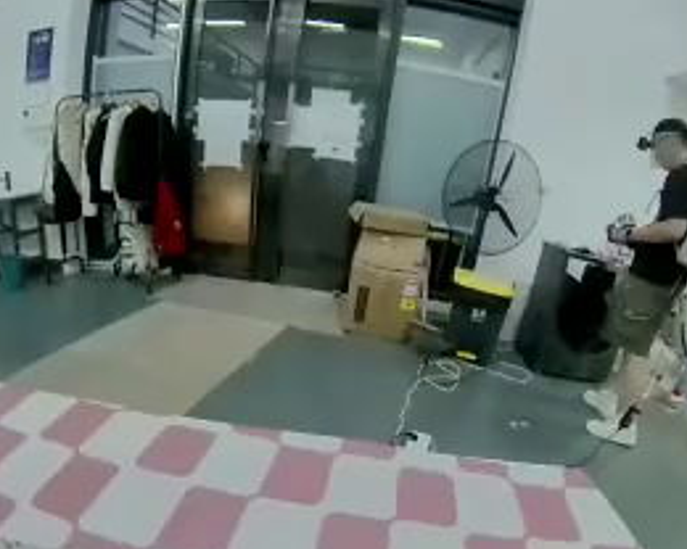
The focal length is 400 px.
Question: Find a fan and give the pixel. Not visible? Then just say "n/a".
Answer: x=484, y=204

